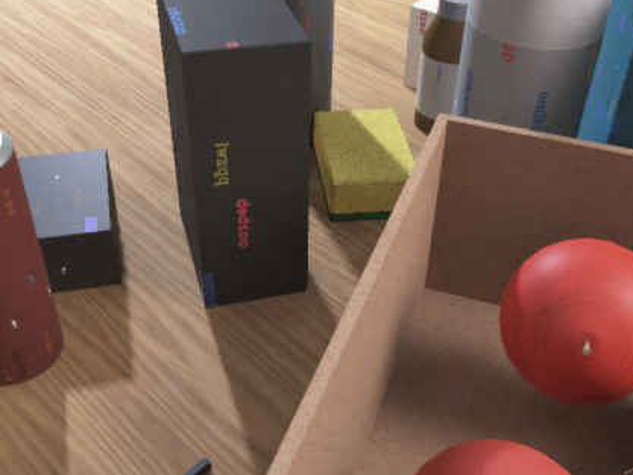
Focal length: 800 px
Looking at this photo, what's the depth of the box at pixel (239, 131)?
Seen from the camera, the box at pixel (239, 131) lies at a depth of 40.9 cm.
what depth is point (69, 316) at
The depth at point (69, 316) is 47.0 cm.
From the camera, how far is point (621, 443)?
Point (621, 443) has a depth from the camera of 39.8 cm.
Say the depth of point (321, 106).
Seen from the camera, point (321, 106) lies at a depth of 60.2 cm.
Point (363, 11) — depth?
From the viewpoint of this photo, point (363, 11) is 83.3 cm away.
